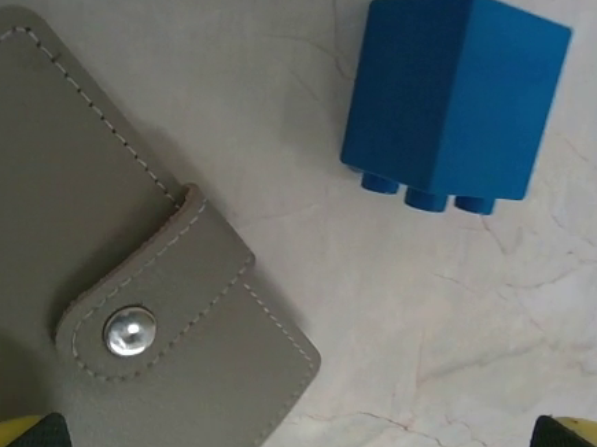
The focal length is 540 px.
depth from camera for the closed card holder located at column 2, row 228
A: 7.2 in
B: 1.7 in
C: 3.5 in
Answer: C
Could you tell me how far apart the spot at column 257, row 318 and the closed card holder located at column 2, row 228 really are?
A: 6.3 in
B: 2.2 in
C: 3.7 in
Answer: B
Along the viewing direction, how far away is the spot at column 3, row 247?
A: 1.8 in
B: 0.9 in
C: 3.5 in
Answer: C
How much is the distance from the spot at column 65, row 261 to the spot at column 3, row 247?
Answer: 0.4 in
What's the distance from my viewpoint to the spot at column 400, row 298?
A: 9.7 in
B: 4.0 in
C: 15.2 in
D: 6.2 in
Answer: D
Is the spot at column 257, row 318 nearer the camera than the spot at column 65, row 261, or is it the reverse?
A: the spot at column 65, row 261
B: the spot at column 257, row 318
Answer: A
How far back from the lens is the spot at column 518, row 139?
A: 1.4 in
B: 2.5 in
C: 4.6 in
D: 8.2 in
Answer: C
